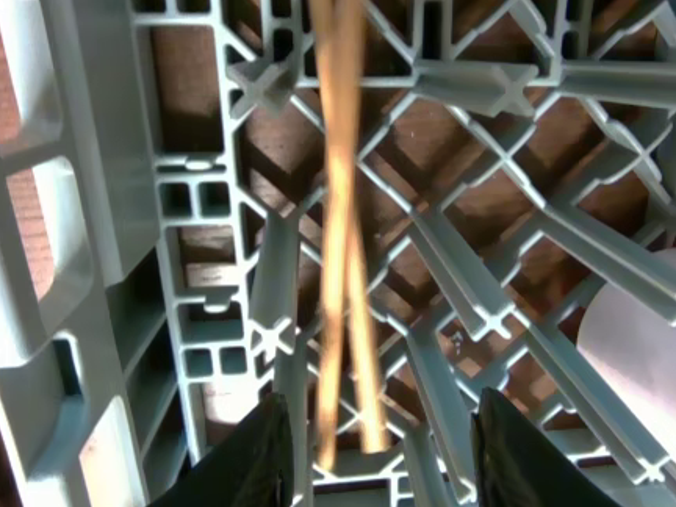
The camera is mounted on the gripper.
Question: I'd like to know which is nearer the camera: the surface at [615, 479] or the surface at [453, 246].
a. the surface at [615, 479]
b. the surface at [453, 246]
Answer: b.

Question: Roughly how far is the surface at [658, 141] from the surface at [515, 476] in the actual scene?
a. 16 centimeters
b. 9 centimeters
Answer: a.

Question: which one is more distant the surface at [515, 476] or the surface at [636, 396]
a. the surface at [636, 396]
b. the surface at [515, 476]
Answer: a.

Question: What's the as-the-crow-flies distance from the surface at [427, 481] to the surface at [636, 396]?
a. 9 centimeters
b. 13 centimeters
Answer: a.

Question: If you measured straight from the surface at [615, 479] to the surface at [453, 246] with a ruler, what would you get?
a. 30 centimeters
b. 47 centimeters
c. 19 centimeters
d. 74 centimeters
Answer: c.

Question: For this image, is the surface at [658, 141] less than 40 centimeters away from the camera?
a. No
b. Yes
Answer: b.

